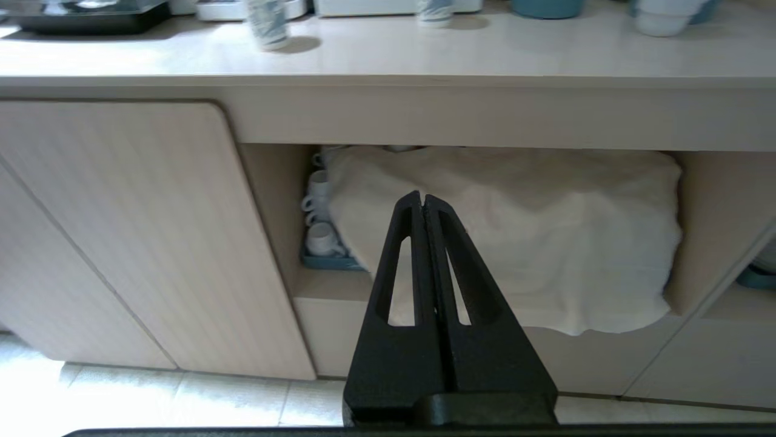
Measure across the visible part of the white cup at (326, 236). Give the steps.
Actual span ≈ 7.5 cm
Opposite edges: (326, 223), (326, 256)
Span in the image = 256 − 223 = 33 px
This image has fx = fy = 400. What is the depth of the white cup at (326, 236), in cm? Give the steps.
Distance = focal length × actual span ÷ span in the image = 400 × 7.5 ÷ 33 = 90.9 cm
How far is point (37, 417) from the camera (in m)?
1.103
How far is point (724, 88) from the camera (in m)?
0.473
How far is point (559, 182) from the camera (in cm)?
77.1
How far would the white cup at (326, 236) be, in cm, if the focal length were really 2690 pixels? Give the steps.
Distance = focal length × actual span ÷ span in the image = 2690 × 7.5 ÷ 33 = 611.4 cm
